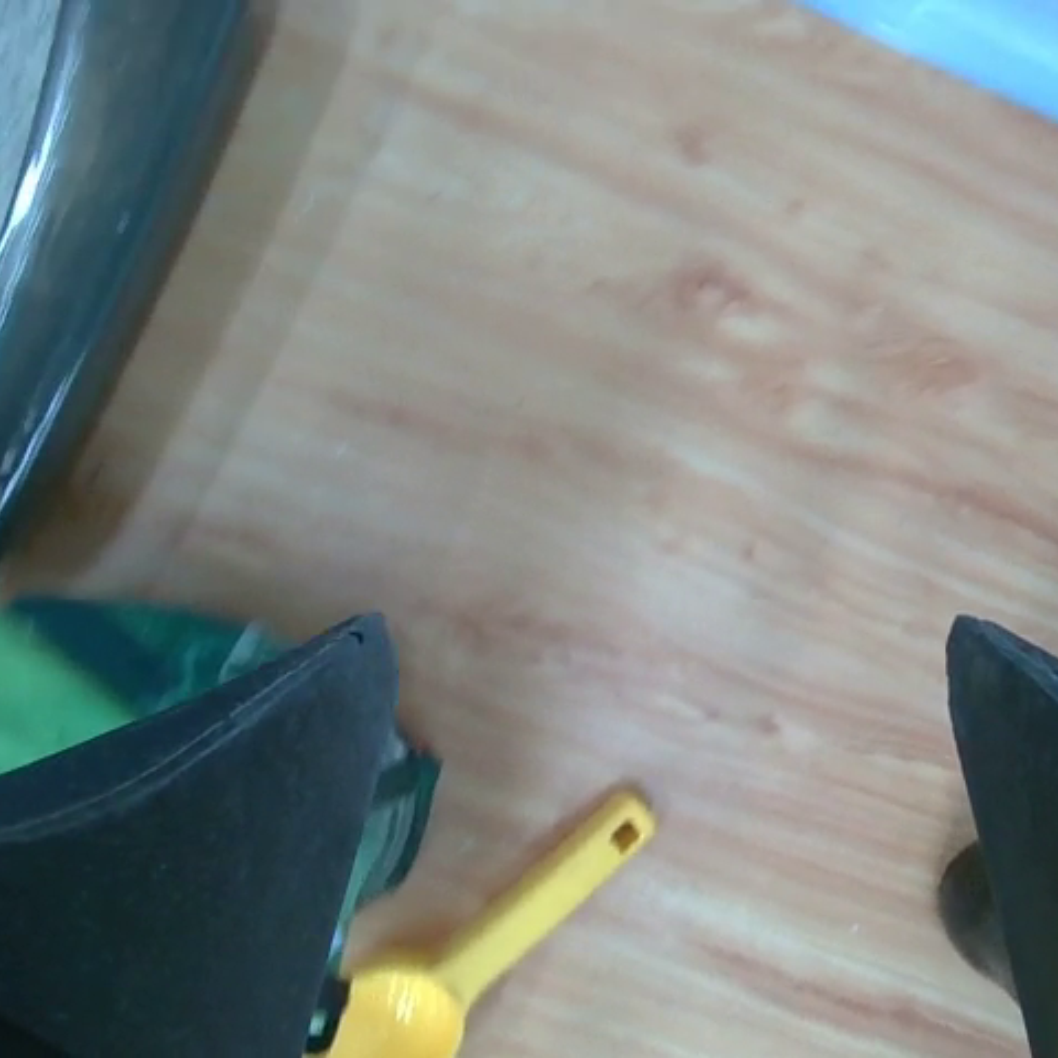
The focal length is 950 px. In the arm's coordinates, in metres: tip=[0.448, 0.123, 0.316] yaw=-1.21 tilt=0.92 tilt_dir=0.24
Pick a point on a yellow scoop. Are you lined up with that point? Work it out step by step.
Yellow scoop: pixel (411, 997)
Where the gripper would land if it went straight down: (571, 587)
Gap right in the image ≈ -0.070 m
Gap up in the image ≈ -0.170 m
Image right, in the arm's axes = (cos(yaw), sin(yaw)) = (cos(-1.21), sin(-1.21)) = (0.353, -0.936)
Image up, in the arm's axes = (-sin(yaw), cos(yaw)) = (0.936, 0.353)
Move = gap right × image right + gap up × image up = -0.070 × (0.353, -0.936) + (-0.170) × (0.936, 0.353) = (-0.184, 0.006) m
Target = tip + move = (0.448, 0.123) + (-0.184, 0.006) = (0.264, 0.129) m
Length of the move = √((-0.184)² + 0.006²) = 0.184 m
Lined up (within 0.02 m)? 0.184 ≥ 0.02, so no
